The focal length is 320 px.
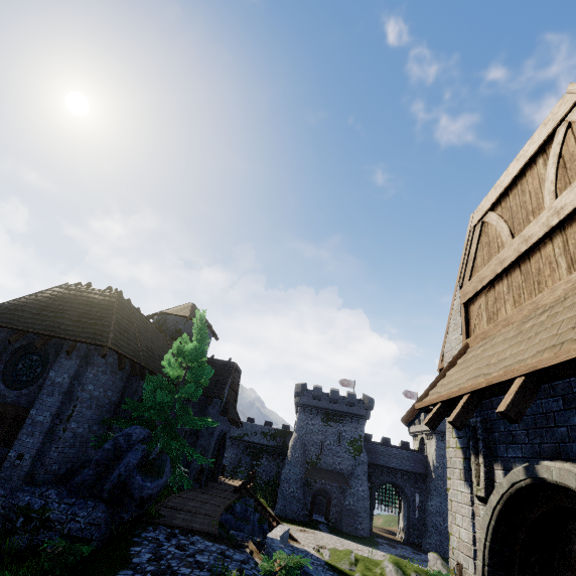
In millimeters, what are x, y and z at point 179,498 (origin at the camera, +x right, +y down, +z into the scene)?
(-5853, 11396, 17284)

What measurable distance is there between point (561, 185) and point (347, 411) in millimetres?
47138

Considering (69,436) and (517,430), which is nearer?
(517,430)

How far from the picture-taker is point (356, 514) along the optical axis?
136 feet

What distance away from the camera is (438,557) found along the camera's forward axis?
19.8 metres

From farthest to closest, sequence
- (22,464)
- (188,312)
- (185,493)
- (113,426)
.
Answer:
(188,312), (185,493), (113,426), (22,464)

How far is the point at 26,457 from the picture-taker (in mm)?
11817

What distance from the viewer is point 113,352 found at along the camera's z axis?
1472 cm

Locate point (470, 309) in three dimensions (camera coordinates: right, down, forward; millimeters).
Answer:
(3944, 476, 6991)

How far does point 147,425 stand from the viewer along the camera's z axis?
15.3 m

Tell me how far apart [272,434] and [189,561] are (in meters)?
41.6

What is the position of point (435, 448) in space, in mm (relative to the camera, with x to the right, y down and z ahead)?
(20858, 22813, 45709)

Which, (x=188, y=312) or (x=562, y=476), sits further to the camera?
(x=188, y=312)

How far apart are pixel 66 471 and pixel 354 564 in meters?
17.0

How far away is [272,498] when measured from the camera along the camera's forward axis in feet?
149

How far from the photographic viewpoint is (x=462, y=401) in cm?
488

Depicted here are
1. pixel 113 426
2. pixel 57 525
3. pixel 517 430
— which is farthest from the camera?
pixel 113 426

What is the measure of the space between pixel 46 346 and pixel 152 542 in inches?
357

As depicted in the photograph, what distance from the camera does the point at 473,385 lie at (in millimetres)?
4654

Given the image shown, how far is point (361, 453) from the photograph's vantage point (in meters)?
45.4

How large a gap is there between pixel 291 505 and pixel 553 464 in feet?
151

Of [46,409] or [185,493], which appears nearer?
[46,409]

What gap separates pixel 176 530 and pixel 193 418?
430 cm
